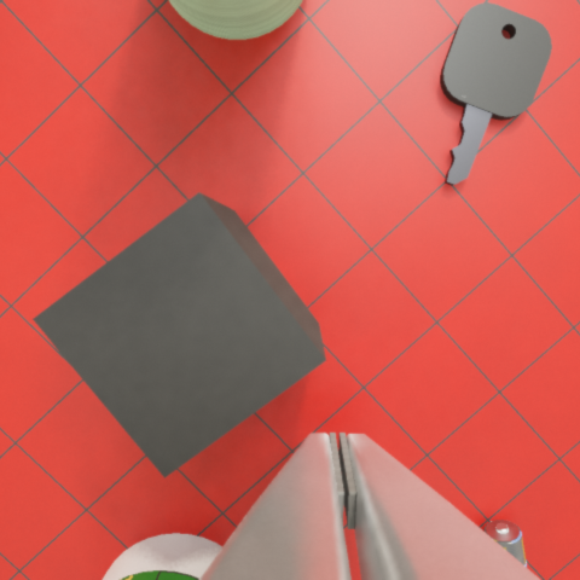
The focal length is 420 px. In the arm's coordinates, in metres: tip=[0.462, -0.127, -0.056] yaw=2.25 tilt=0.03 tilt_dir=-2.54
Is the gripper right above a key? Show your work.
Key: pixel (491, 74)
Where the gripper would land: (333, 429)
Gap right in the picture ≈ 0.041 m
Gap up in the picture ≈ 0.105 m
Picture right, in the arm's axes = (cos(yaw), sin(yaw)) = (cos(2.25), sin(2.25)) = (-0.628, 0.778)
Picture up, in the arm's axes = (-sin(yaw), cos(yaw)) = (-0.778, -0.628)
Move = gap right × picture right + gap up × picture up = 0.041 × (-0.628, 0.778) + 0.105 × (-0.778, -0.628) = (-0.107, -0.034) m
Target = tip + move = (0.462, -0.127) + (-0.107, -0.034) = (0.355, -0.161) m
Length of the move = √((-0.107)² + (-0.034)²) = 0.112 m
Lined up (within 0.02 m)? 0.112 ≥ 0.02, so no
